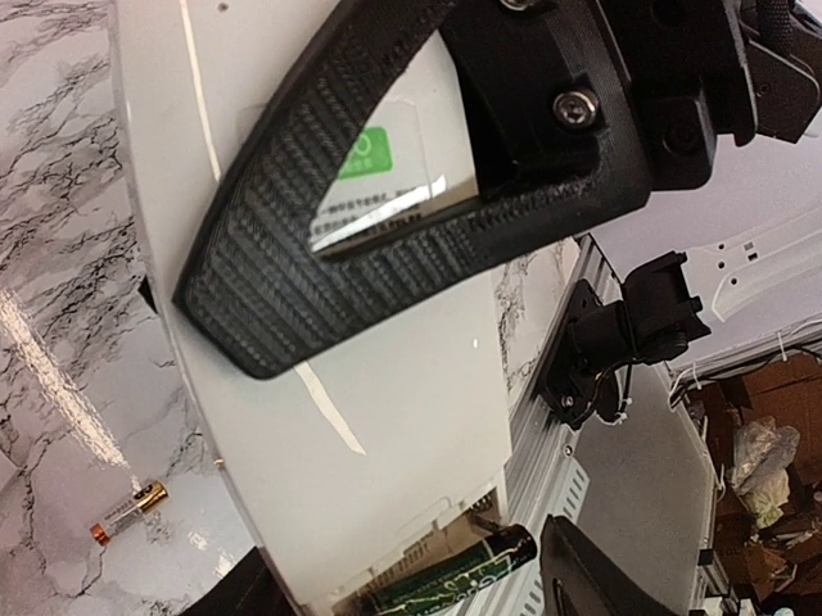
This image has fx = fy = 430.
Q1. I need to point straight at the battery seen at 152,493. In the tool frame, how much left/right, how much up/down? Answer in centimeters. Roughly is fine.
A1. You'd move 12 centimeters left and 5 centimeters down.

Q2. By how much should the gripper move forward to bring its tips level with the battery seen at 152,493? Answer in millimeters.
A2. Close to 52 millimeters.

